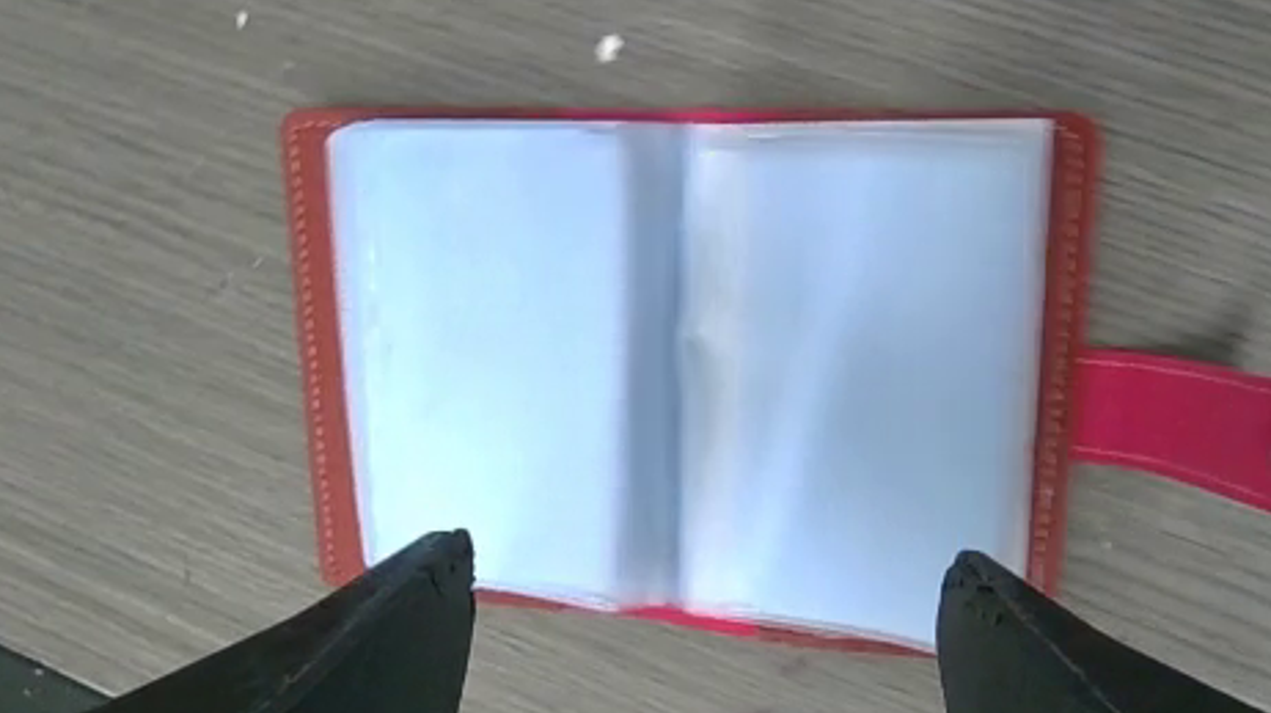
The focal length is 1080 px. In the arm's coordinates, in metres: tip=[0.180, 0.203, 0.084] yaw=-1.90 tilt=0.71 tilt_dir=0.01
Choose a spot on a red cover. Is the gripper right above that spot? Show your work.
Red cover: at (1189, 422)
Spot straight below the gripper: (793, 469)
Error right in the image ≈ 0.069 m
Error up in the image ≈ 0.013 m
Image right, in the arm's axes = (cos(yaw), sin(yaw)) = (cos(-1.90), sin(-1.90)) = (-0.323, -0.946)
Image up, in the arm's axes = (-sin(yaw), cos(yaw)) = (0.946, -0.323)
Move = error right × image right + error up × image up = 0.069 × (-0.323, -0.946) + 0.013 × (0.946, -0.323) = (-0.010, -0.069) m
New position = tip + move = (0.180, 0.203) + (-0.010, -0.069) = (0.170, 0.134) m
Distance to move = √((-0.010)² + (-0.069)²) = 0.070 m
Lined up (within 0.02 m)? 0.070 ≥ 0.02, so no
